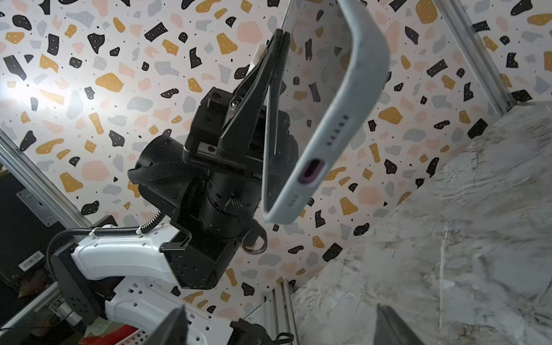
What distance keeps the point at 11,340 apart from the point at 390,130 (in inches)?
41.54

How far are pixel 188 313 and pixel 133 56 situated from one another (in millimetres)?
565

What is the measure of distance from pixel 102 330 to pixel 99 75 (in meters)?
0.62

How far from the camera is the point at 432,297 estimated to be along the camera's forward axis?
16.86 inches

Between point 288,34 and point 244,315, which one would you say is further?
point 244,315

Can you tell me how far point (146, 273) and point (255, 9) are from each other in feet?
1.96

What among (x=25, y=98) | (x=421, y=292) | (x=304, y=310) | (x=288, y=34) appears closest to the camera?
(x=288, y=34)

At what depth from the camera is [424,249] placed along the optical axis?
0.51 metres

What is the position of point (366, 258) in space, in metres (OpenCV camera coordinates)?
(0.199, 0.177, 0.604)

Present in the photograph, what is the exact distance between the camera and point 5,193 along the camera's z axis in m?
0.73

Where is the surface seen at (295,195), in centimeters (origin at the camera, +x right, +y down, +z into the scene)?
(0.6, 0.7, 8.8)

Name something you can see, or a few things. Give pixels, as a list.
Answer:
- case [336,62]

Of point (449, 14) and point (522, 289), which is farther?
point (449, 14)

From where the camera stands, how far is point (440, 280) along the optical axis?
0.44 metres

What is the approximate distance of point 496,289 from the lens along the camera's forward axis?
1.220ft

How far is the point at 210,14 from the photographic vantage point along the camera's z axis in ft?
2.18

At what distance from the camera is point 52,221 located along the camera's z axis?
77.9cm

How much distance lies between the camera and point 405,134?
28.36 inches
